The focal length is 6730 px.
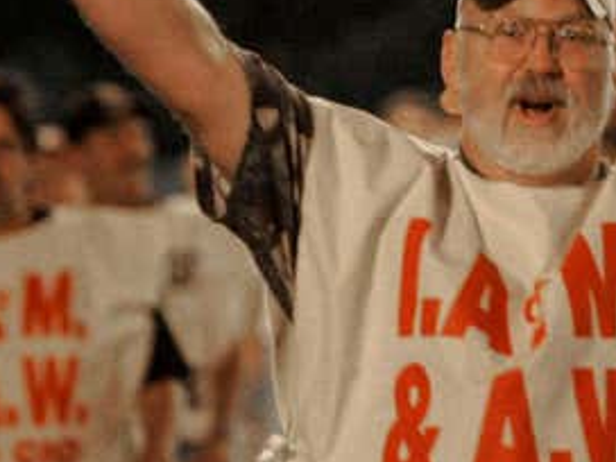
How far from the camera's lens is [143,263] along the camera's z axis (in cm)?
1844

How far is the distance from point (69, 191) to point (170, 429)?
5112 mm

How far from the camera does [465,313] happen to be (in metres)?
9.82

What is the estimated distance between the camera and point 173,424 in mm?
18736

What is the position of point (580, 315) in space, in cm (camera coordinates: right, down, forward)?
(40, 12, 979)

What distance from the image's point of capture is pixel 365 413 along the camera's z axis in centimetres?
980

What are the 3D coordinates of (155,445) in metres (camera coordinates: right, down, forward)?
(-0.42, 0.59, 18.63)

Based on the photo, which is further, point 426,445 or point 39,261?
point 39,261

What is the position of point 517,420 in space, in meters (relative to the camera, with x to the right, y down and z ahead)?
(0.30, 0.27, 9.71)

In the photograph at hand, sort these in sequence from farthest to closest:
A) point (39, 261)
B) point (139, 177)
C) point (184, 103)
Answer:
point (139, 177), point (39, 261), point (184, 103)

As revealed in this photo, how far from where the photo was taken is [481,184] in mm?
10020

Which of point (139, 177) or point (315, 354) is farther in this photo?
point (139, 177)

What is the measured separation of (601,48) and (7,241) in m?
8.02

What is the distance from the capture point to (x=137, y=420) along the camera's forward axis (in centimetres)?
1872

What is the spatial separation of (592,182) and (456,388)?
1.71 ft

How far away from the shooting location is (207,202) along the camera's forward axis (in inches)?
390

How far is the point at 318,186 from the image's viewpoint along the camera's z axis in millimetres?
9909

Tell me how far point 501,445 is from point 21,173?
8.53 m

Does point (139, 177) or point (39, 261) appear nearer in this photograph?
point (39, 261)

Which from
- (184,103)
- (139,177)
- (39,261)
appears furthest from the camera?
(139,177)

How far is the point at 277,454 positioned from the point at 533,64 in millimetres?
903

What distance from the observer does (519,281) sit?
987cm

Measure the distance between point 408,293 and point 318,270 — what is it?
0.50 ft
